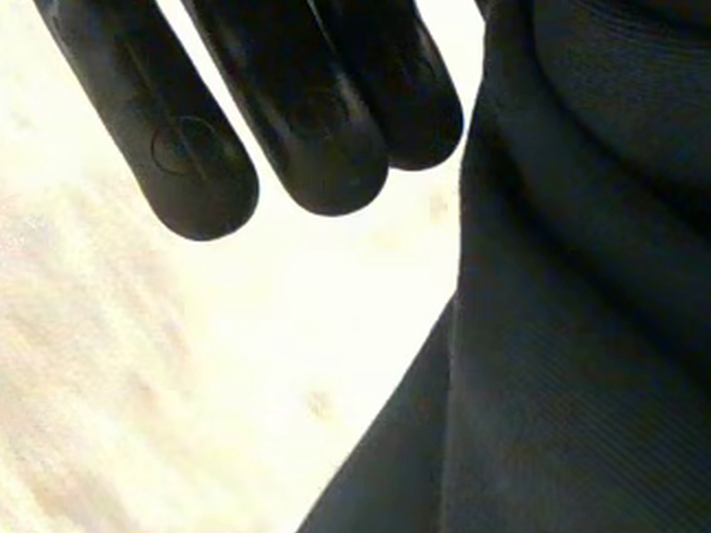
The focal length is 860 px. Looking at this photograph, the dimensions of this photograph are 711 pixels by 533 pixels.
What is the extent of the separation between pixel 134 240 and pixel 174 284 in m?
0.04

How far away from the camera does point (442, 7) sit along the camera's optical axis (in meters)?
0.80

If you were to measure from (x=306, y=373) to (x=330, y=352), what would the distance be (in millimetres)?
27

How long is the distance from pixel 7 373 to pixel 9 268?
0.222 feet

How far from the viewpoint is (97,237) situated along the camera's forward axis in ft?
2.00

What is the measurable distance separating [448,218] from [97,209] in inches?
11.87

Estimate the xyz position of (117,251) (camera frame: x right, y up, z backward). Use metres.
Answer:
(-0.164, 0.012, -0.616)

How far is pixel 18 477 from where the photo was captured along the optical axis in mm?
565

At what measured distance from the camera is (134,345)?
0.61 m

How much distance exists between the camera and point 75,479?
1.906 ft

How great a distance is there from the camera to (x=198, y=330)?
63.6 cm

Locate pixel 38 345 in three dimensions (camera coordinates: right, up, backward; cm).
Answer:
(-20.5, -5.1, -58.2)

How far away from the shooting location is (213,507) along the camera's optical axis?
2.041ft

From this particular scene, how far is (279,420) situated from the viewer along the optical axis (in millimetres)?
656

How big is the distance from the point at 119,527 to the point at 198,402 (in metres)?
0.10

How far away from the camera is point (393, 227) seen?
73.3cm

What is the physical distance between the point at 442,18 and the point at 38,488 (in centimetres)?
51.8

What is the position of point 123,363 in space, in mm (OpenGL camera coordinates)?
(-156, -65, -608)
